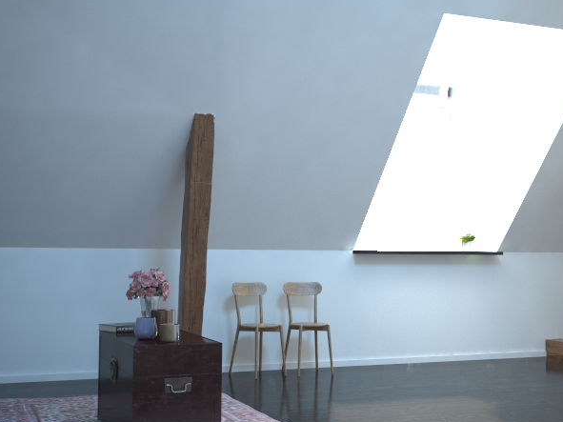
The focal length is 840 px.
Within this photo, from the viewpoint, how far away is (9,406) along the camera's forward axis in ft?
16.4

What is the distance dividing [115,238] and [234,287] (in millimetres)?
967

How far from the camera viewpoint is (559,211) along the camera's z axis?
7.45 m

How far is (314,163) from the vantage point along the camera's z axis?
6.32 metres

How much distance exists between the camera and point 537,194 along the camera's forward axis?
7.23 meters

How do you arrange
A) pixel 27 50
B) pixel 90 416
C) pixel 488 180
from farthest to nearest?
pixel 488 180 → pixel 27 50 → pixel 90 416

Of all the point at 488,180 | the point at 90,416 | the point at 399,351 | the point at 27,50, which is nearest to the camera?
the point at 90,416

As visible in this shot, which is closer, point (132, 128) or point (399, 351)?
point (132, 128)

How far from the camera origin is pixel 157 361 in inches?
154

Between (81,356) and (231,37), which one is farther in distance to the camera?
(81,356)

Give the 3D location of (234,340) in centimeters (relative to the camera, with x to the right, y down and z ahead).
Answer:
(-35, 98, 644)

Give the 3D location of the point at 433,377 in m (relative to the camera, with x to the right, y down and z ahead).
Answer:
(1.14, 1.25, 6.31)

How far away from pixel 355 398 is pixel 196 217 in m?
1.63

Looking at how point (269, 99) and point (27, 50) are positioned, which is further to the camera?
point (269, 99)

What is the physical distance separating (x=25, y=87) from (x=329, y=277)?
114 inches

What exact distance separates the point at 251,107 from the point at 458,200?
18.7 metres

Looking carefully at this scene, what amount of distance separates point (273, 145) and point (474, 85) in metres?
2.58

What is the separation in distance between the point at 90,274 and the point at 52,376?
2.52ft

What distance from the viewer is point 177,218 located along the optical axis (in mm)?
6289

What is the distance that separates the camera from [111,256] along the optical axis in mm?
6289

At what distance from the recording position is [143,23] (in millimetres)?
5243

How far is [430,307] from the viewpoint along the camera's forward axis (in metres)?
7.27

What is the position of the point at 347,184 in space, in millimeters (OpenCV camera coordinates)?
(511, -207, 6543)
